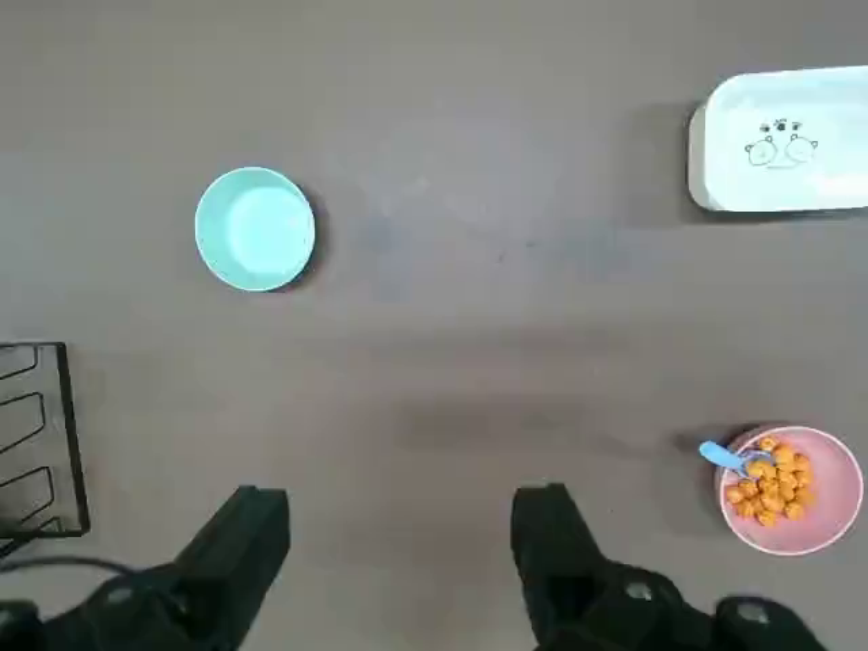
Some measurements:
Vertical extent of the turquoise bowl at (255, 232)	3.6 cm
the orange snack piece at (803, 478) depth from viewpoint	54.6 cm
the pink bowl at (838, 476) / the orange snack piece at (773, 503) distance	6.6 cm
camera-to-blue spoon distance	48.1 cm
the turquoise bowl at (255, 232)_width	11.3 cm
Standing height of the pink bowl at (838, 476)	5.6 cm
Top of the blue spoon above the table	8.8 cm
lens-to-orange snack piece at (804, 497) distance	54.5 cm
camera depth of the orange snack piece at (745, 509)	55.3 cm
